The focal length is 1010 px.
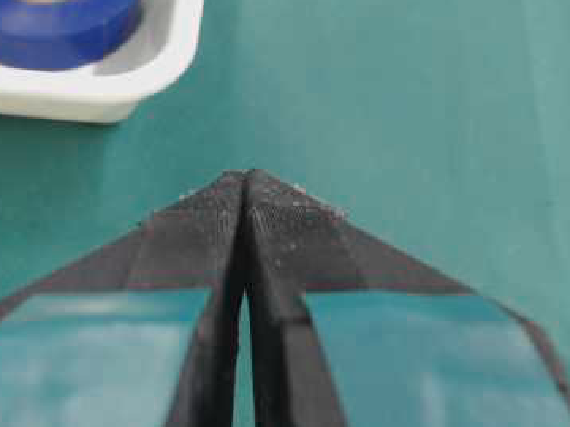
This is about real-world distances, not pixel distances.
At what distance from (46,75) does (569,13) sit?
0.21 m

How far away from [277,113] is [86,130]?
65 millimetres

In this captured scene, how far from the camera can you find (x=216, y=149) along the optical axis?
331 mm

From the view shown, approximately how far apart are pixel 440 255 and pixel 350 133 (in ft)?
0.18

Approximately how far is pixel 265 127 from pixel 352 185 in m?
0.04

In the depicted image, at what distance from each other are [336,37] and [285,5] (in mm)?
25

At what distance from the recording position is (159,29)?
0.34 metres

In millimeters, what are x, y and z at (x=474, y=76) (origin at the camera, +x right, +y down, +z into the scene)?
(68, -50, 367)

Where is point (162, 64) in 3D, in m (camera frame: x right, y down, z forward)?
(-0.038, -0.046, 0.307)

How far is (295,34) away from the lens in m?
0.37

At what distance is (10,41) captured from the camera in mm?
330

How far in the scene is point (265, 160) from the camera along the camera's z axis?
330mm

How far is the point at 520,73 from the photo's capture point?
0.37 metres

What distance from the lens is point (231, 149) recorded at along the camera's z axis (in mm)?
332

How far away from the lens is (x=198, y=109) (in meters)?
0.34

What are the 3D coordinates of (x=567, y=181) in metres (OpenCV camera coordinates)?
(0.093, -0.011, 0.339)

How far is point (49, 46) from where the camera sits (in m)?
0.33

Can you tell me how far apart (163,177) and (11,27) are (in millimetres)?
73
